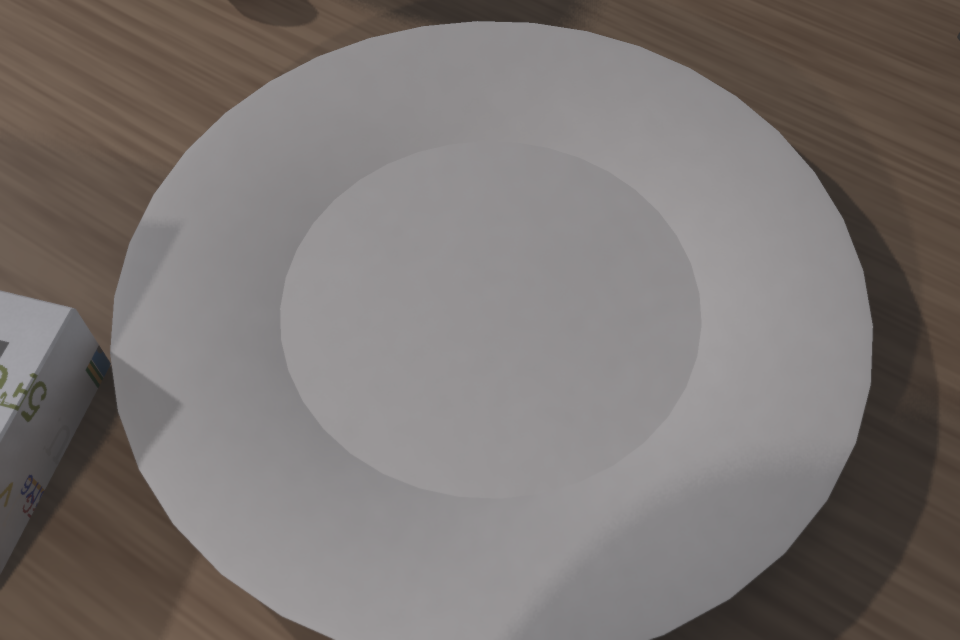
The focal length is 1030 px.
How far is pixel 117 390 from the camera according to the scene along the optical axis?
1.011ft

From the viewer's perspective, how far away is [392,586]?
10.97 inches

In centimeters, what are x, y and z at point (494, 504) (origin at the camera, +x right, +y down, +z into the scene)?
(0.4, 5.3, 29.8)

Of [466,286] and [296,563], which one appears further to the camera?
[466,286]

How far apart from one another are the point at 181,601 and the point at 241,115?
170 millimetres

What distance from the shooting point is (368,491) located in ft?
0.98

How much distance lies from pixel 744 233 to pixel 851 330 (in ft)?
0.16

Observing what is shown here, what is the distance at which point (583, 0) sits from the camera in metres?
0.41

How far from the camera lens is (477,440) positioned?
12.20 inches

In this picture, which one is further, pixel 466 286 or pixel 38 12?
pixel 38 12

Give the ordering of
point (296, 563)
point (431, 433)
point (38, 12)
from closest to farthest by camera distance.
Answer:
point (296, 563), point (431, 433), point (38, 12)

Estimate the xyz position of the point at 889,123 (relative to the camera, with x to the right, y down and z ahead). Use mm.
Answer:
(151, -72, 380)

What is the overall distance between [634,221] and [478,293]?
61 millimetres

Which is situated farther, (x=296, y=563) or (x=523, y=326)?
(x=523, y=326)

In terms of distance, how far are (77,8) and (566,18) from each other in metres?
0.20

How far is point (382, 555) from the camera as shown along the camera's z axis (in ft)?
0.93

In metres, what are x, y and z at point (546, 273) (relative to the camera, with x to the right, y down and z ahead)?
(0.022, -0.015, 0.341)

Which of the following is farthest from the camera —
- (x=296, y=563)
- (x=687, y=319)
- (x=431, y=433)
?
(x=687, y=319)

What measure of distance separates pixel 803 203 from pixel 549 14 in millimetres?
134

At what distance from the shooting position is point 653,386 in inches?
12.55

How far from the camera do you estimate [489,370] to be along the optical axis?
0.32 metres

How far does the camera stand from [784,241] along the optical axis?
1.108 feet

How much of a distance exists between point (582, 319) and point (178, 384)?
0.13 m
